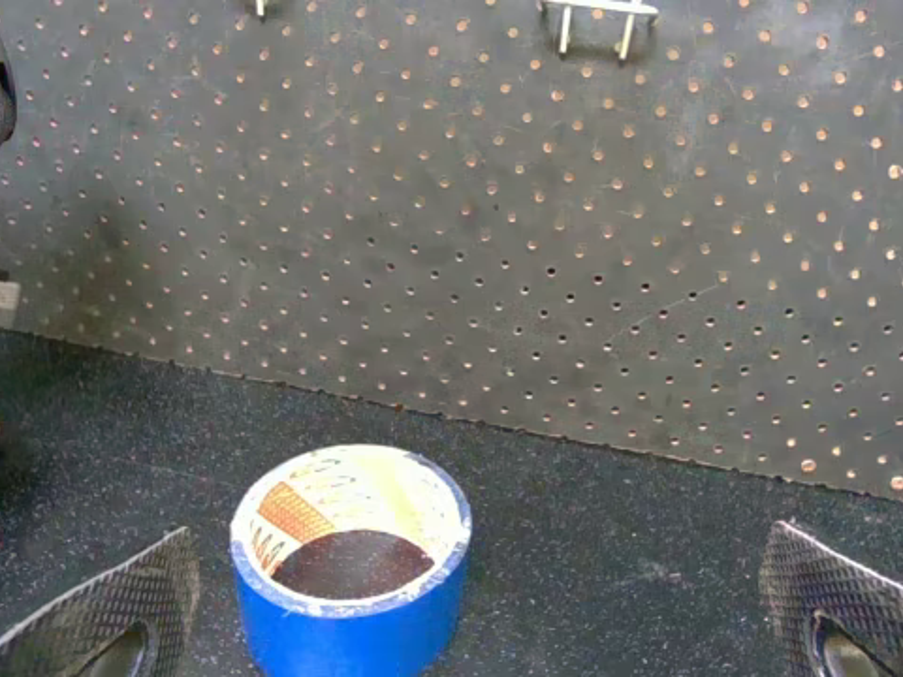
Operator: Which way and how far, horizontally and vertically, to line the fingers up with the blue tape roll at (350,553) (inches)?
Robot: left: 2.5 inches; down: 5.7 inches
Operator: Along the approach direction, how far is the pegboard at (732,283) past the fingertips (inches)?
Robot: around 9.0 inches
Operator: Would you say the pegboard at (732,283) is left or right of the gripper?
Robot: right
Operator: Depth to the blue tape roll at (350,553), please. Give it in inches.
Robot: around 11.1 inches
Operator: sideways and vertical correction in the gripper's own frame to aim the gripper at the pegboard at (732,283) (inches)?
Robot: right: 5.0 inches; down: 2.0 inches
